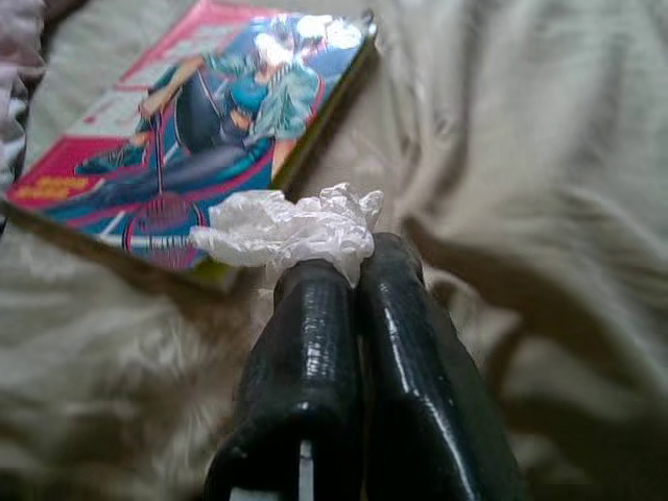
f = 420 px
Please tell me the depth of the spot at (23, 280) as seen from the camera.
7.8in, roughly.
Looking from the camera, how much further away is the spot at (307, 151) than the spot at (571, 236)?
My estimate is 1.4in.
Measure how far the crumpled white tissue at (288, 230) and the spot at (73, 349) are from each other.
~5.7in
